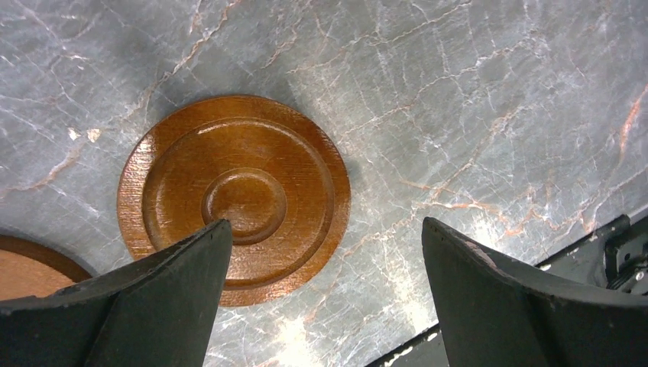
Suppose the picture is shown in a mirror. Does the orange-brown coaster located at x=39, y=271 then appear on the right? yes
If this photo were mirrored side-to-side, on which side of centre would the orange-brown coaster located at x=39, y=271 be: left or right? right
